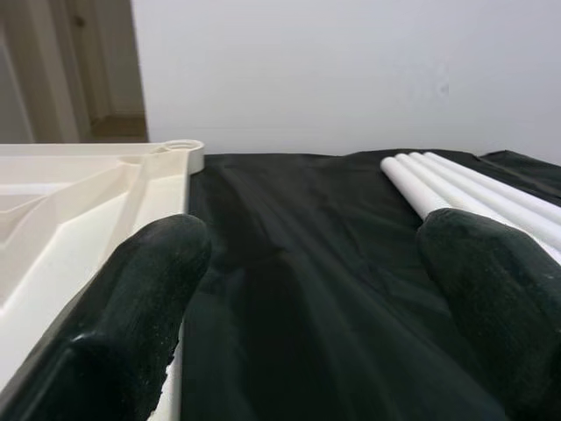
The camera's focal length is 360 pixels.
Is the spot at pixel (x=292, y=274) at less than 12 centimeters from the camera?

No

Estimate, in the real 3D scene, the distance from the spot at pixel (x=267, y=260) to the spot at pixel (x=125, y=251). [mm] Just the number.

239

